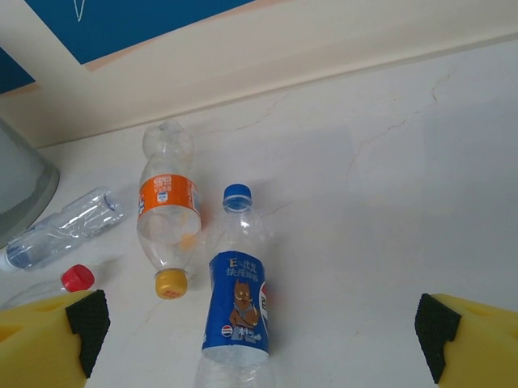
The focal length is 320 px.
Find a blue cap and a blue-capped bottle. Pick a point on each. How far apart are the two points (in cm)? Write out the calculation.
Blue cap: pixel (236, 189), depth ≈ 33.9 cm
Blue-capped bottle: pixel (235, 347), depth ≈ 22.4 cm
Gap in the image plane ≈ 11.4 cm
Depth gap = 33.9 - 22.4 = 11.5 cm
Distance = √(gap in the image plane² + depth gap²) = √(11.4² + 11.5²) = 16.2 cm
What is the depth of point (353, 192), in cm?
33.6
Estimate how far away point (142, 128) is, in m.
0.599
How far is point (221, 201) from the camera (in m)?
0.403
